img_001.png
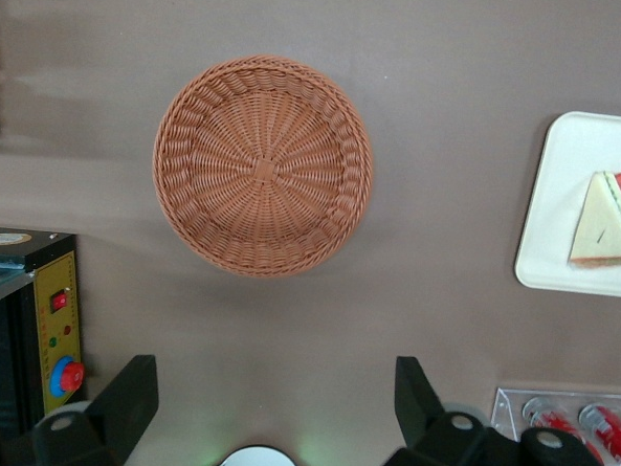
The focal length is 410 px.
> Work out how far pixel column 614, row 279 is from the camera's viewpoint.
63.6 cm
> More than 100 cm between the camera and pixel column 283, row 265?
nope
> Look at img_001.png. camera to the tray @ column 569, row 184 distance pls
59.9 cm
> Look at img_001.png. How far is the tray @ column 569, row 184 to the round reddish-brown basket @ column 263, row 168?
45.1 cm
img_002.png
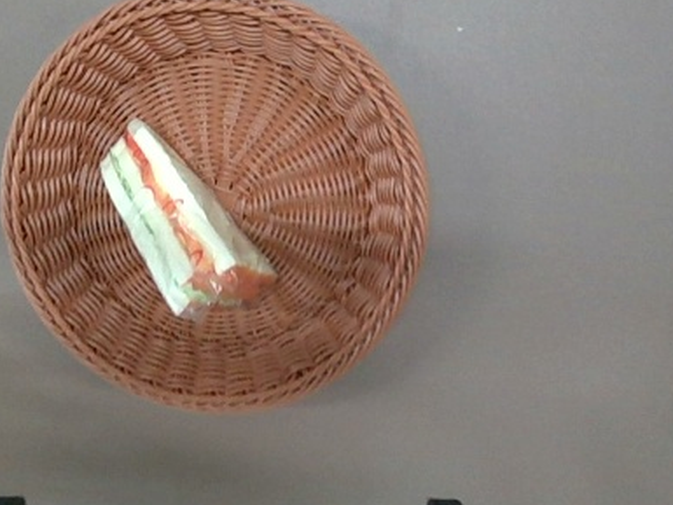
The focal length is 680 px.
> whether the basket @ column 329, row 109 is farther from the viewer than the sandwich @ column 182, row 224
yep
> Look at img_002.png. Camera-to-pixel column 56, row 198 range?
48.2 cm
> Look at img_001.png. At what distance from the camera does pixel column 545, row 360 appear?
67.4 cm
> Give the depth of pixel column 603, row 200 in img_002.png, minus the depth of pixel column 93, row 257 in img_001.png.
-10.0 cm
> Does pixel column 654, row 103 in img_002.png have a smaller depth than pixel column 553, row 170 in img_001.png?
yep
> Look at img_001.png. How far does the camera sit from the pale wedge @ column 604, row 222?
56.4 cm
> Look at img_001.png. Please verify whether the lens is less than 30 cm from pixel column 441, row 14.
nope
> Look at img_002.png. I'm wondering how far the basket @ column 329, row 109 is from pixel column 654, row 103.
23.4 cm
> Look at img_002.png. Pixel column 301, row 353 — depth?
50.5 cm
